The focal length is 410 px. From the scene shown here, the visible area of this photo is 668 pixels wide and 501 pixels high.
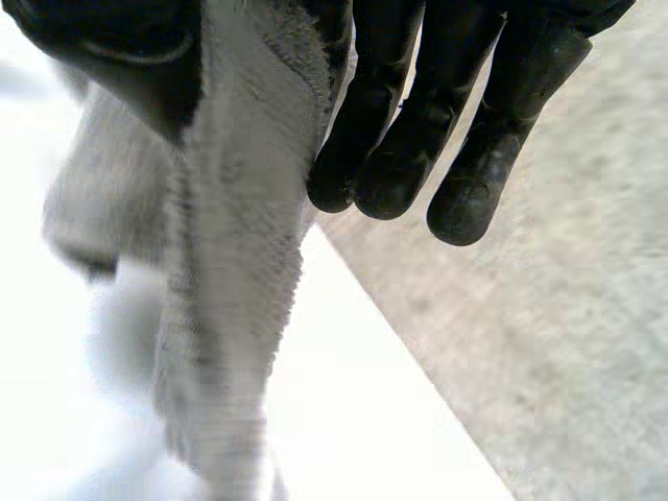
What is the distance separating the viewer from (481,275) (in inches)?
25.24

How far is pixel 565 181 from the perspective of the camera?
22.79 inches

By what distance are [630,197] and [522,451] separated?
402mm

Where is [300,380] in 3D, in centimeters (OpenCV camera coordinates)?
(-3.8, 16.8, 51.6)

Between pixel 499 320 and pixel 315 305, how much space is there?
284mm

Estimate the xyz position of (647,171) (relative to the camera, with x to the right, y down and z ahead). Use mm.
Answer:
(415, -99, 533)

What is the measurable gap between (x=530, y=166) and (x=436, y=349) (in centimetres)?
32.1

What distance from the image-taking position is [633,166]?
54.0 cm

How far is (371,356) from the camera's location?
2.083 feet

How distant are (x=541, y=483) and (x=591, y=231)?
1.260 ft

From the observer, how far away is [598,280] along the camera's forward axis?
0.565 metres

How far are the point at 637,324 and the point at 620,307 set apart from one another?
0.028 metres

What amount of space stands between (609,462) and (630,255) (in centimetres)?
29.2

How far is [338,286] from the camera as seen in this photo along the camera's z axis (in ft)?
2.283

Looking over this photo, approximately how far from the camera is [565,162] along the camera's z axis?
1.896ft

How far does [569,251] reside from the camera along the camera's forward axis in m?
0.581

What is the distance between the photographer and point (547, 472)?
60.8 cm

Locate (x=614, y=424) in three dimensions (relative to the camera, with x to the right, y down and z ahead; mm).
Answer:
(394, 246, 565)
